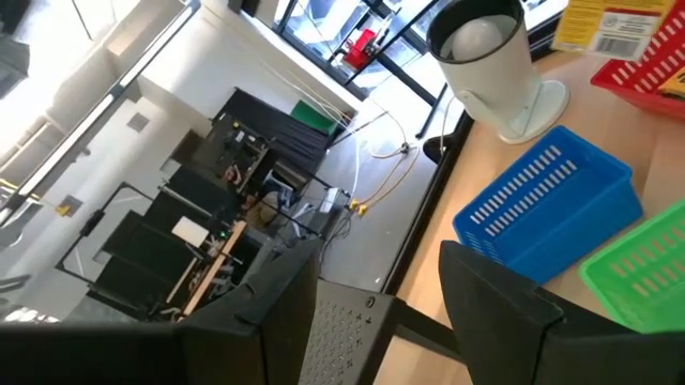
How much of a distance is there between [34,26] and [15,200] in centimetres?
138.3

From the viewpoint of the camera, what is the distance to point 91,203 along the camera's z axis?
3.44 metres

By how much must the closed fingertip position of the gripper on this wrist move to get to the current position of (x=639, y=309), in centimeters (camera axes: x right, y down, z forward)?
(19.8, 6.2, 13.3)

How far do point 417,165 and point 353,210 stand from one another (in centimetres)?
83.5

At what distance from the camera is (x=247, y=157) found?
10.790 ft

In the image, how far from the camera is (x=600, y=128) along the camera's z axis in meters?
0.38

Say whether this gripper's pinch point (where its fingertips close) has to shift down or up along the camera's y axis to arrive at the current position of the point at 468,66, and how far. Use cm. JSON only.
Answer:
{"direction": "up", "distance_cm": 16.6}

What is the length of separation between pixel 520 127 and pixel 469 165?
0.10m

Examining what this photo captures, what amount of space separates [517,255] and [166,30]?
152.77 inches

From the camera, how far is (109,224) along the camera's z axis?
3061 mm

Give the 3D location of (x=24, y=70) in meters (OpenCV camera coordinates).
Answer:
(-2.608, -1.022, 2.785)

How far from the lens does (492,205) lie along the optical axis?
39.8cm

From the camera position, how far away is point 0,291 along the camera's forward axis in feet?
9.78

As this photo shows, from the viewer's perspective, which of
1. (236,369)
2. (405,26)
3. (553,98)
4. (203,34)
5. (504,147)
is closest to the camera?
(236,369)

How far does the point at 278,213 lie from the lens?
377.9cm

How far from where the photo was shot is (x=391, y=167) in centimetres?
305.5

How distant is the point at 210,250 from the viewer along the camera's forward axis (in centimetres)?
291.1

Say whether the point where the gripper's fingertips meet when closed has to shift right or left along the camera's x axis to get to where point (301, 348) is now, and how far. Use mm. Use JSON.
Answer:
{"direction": "left", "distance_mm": 21}

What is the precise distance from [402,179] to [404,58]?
1.76 metres

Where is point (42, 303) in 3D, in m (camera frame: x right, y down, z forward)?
(-2.715, 0.961, 3.068)

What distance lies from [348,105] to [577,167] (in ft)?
15.19

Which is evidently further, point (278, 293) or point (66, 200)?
point (66, 200)

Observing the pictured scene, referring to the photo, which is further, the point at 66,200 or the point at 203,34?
the point at 203,34

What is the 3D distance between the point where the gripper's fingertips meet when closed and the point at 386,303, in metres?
0.16

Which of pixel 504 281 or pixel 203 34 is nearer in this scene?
pixel 504 281

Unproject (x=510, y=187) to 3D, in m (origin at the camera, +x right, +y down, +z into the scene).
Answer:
(0.184, -0.009, 0.386)

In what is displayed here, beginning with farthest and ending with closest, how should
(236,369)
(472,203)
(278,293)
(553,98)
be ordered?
(553,98) > (472,203) > (278,293) > (236,369)
